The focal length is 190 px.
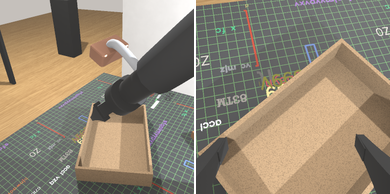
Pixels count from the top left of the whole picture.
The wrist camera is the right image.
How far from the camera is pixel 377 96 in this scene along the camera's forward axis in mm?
295

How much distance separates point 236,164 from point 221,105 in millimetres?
85

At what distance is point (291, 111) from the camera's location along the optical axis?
274mm

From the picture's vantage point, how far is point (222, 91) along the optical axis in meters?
0.279

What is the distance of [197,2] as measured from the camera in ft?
3.650

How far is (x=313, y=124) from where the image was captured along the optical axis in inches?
10.64

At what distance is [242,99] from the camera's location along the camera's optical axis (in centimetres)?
27.8

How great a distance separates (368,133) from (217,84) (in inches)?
9.22

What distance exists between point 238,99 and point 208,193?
0.195 meters

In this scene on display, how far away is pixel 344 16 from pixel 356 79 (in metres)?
0.130

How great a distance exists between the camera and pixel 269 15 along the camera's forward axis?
1.104 feet

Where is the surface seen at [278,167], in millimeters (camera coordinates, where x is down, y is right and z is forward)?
(92, -19, 246)

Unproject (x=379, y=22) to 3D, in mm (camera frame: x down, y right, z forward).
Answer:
(-140, 161, 353)

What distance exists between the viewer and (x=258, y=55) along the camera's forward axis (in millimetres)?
306
